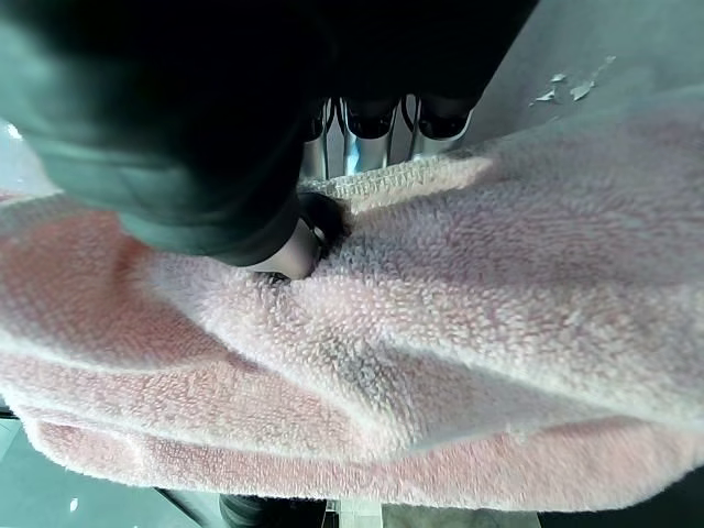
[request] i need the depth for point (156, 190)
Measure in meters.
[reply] 0.054
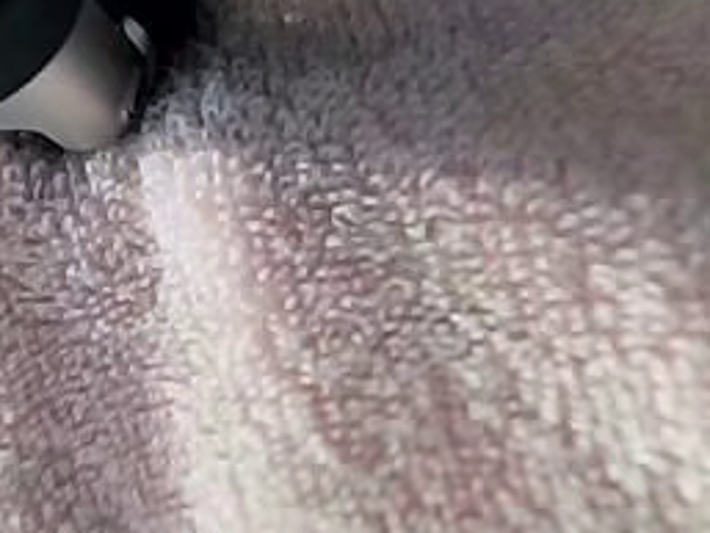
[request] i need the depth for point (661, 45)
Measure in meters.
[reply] 0.123
